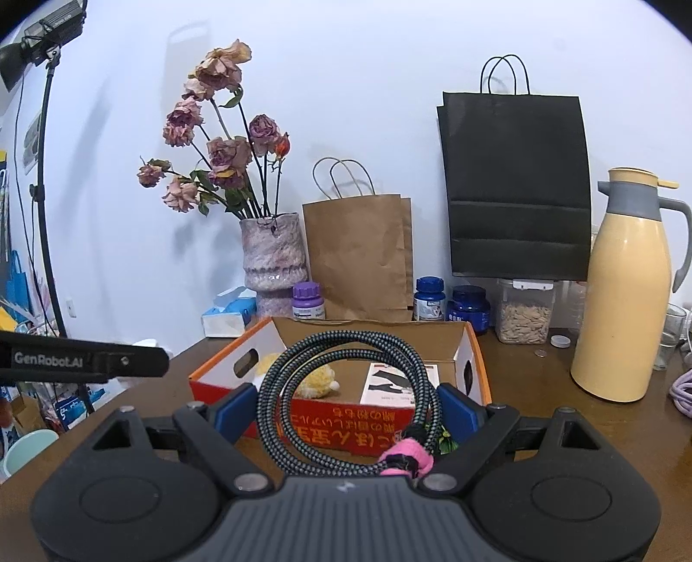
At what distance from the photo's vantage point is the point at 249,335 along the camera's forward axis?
1.530 feet

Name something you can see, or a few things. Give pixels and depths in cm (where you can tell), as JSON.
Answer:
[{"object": "open orange cardboard box", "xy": [346, 428], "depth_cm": 29.6}, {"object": "coiled braided black cable", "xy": [346, 346]}, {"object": "pink band", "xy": [420, 450]}]

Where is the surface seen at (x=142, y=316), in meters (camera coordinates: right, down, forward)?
(-0.709, 0.012, 0.953)

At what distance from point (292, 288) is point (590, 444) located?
0.607m

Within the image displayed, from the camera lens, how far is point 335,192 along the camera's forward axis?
637 millimetres

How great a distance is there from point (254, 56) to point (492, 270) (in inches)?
28.39

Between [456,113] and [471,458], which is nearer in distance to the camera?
[471,458]

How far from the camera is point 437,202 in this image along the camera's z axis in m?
0.587

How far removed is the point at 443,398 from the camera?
127 millimetres

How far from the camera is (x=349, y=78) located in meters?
0.541

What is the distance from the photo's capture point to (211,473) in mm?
59

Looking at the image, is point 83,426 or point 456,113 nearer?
point 83,426

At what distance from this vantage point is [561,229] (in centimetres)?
42.9

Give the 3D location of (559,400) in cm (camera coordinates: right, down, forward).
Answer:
(28.5, 11.8, 35.1)

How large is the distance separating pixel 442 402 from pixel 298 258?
0.538 meters

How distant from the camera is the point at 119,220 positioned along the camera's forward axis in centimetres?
86.0

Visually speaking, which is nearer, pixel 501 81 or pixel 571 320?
pixel 501 81

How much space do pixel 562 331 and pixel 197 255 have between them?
0.908 m
